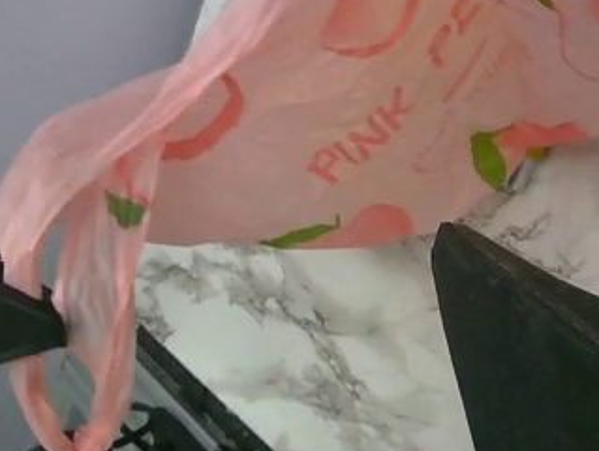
[request] Camera-to-spot at pixel (491, 57) range? [millimetres]
[reply] Roughly 305 millimetres.
[request] Depth estimate for the spot at pixel (372, 42), please. [millimetres]
[reply] It's roughly 278 millimetres from the lens.
[request] Can the camera see the printed bag right now?
[reply] yes
